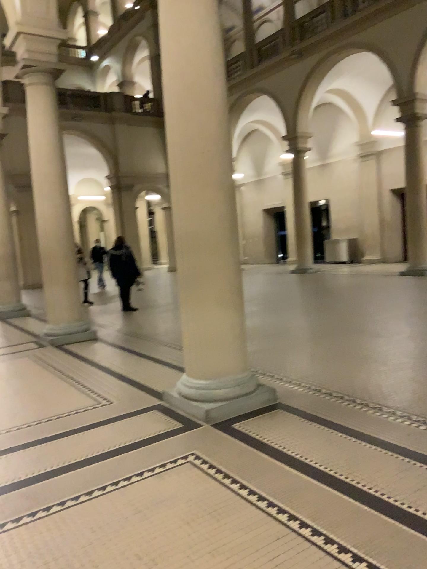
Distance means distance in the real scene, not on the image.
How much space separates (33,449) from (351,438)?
7.34 ft

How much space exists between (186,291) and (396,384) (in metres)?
2.02

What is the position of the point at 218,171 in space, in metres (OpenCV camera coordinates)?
(0.04, -0.85, 3.76)

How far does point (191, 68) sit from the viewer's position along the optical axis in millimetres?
3689

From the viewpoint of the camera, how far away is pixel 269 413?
3.81 meters

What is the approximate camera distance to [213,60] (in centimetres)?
381

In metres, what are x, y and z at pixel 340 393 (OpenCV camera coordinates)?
(1.11, 1.00, 4.11)

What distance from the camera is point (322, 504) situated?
8.07 feet

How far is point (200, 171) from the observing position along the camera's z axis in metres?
3.73

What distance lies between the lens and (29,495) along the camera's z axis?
9.06 feet

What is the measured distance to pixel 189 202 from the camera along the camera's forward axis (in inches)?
147

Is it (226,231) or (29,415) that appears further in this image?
(29,415)

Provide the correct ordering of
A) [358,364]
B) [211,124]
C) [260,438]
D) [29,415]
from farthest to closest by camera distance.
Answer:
[358,364] → [29,415] → [211,124] → [260,438]

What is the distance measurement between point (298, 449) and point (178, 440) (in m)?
0.86

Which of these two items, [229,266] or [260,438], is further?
[229,266]

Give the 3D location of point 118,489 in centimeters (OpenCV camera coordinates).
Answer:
(-55, 123, 277)

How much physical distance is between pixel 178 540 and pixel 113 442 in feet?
4.23

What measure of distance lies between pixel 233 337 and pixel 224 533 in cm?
179

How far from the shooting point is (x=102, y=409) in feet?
13.7

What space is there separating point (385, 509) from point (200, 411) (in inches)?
66.3

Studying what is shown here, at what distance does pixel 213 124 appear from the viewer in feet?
12.3

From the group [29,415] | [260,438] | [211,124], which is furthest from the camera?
[29,415]
